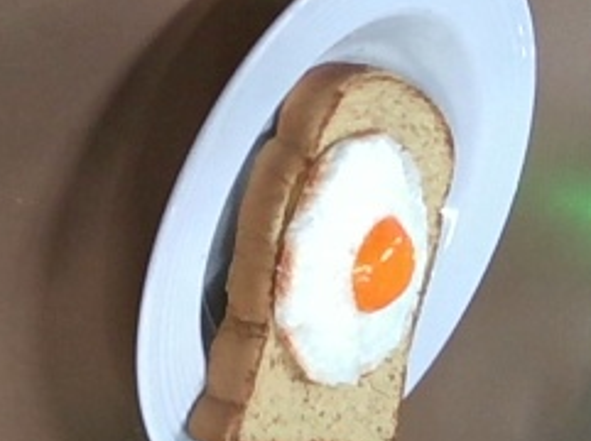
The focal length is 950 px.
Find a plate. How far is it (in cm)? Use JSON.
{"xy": [427, 3], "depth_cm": 32.3}
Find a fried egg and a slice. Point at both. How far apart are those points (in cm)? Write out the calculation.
Fried egg: pixel (356, 236), depth ≈ 32.0 cm
Slice: pixel (258, 403), depth ≈ 30.7 cm
Offset in the image plane ≈ 6.3 cm
Depth offset = 32.0 - 30.7 = 1.3 cm
Total distance = sqrt(offset in the image plane^2 + depth offset^2) = sqrt(6.3^2 + 1.3^2) = 6.4 cm
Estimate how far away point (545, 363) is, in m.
0.65
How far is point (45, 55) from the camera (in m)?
0.26
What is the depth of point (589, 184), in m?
0.58
